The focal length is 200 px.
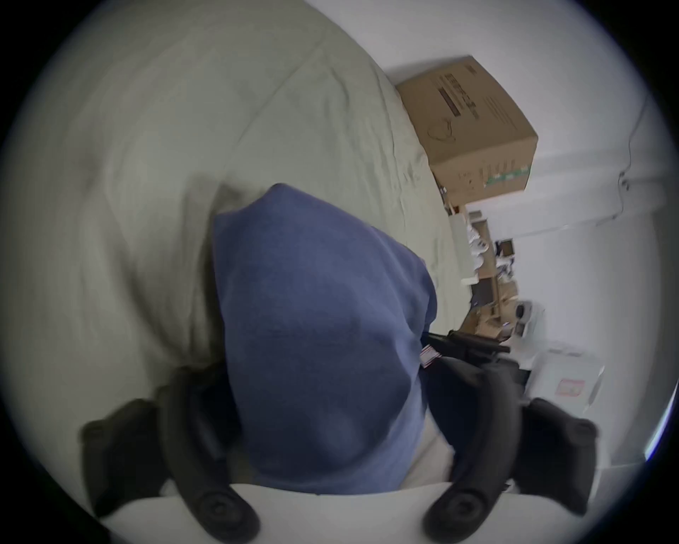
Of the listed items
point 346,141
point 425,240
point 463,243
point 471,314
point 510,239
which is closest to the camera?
point 346,141

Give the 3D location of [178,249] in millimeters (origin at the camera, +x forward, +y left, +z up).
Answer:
(66, 67, 10)

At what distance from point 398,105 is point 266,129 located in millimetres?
737

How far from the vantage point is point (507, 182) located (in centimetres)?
71.5

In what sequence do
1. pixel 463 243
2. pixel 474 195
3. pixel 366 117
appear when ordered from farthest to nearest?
1. pixel 474 195
2. pixel 463 243
3. pixel 366 117

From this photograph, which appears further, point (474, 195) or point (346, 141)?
point (474, 195)

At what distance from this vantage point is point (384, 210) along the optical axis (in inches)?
8.53

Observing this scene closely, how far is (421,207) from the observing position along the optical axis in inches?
14.45

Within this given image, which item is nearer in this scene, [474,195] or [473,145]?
[473,145]

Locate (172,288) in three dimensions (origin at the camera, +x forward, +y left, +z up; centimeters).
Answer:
(6.3, 6.8, -0.6)

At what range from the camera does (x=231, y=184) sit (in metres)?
0.086

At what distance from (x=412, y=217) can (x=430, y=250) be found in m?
0.092

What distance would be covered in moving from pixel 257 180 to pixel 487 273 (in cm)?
187.2

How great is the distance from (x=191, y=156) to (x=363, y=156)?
182 millimetres

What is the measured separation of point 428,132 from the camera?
0.662 m

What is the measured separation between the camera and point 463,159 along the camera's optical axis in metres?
0.605

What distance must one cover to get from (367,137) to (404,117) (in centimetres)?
53.2

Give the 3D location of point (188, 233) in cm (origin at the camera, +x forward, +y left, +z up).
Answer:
(7.0, 6.5, 1.7)

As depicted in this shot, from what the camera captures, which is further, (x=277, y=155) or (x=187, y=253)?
(x=277, y=155)

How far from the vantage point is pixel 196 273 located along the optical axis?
0.072m

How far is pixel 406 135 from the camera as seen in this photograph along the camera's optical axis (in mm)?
447

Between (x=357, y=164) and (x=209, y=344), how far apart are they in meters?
0.199

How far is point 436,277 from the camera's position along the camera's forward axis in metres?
0.356
